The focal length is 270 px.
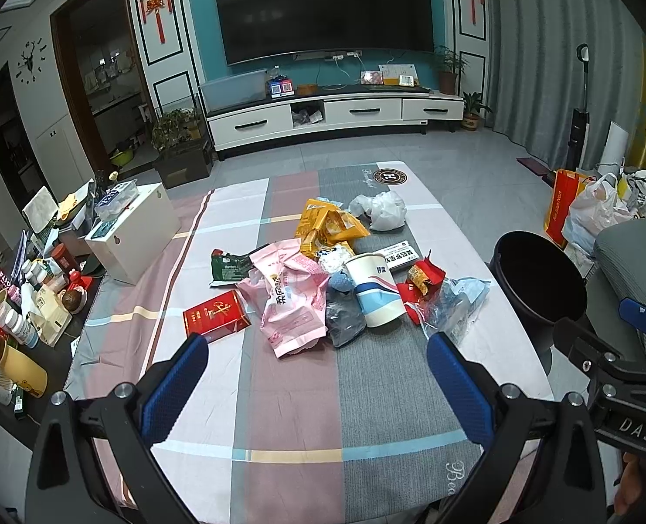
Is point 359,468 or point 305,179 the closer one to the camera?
point 359,468

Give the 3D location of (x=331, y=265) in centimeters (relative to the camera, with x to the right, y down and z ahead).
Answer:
(1.0, 0.4, 32.5)

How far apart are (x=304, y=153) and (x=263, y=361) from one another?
1684 mm

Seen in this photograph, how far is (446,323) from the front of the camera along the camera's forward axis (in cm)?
32.3

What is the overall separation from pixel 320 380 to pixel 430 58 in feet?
8.25

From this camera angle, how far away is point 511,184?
4.396ft

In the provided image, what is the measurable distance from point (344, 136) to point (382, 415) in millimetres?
1996

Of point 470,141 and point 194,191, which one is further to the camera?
point 470,141

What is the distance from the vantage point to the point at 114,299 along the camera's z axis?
0.40m

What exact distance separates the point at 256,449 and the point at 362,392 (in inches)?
5.46

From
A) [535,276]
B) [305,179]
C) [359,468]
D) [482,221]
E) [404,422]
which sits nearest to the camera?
[359,468]

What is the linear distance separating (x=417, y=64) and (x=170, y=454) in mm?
2615

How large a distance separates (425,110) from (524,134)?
1032 millimetres

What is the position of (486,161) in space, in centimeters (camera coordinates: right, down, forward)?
(117.6, -71.3, 155.9)

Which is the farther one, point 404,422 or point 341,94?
point 341,94

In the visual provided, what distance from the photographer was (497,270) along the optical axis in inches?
14.50

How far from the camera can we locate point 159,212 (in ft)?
1.53

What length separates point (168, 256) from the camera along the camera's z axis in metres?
0.47

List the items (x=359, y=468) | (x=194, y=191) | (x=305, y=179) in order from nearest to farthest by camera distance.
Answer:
(x=359, y=468) < (x=305, y=179) < (x=194, y=191)

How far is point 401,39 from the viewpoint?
1.52 metres

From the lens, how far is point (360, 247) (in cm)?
44.5

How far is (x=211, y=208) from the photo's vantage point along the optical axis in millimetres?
575

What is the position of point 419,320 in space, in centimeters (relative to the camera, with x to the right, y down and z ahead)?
(12.9, 7.9, 33.5)
